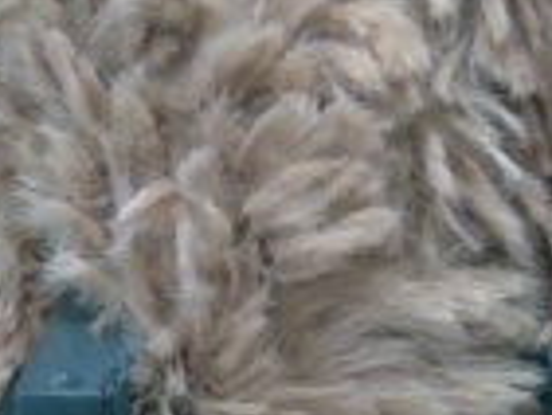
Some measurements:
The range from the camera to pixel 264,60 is 3.4 inches.
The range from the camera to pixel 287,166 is 3.4 inches.
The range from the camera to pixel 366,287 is 3.4 inches.
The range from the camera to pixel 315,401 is 3.3 inches.
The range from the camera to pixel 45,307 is 3.7 inches.
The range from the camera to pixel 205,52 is 3.5 inches.
